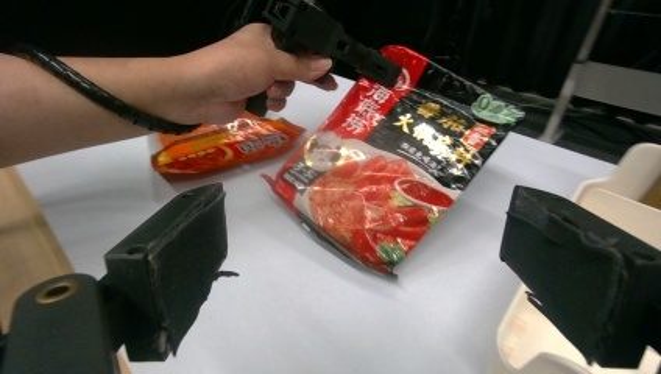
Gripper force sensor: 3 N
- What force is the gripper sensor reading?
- 3 N
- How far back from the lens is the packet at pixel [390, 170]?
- 12.1 inches.
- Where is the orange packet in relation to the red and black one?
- The orange packet is on the white table, to the left of the red and black packet.
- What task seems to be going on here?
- Someone seems to be using a hand-held black tool to handle a food packet on the table.
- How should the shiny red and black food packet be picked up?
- Grip it gently by an edge
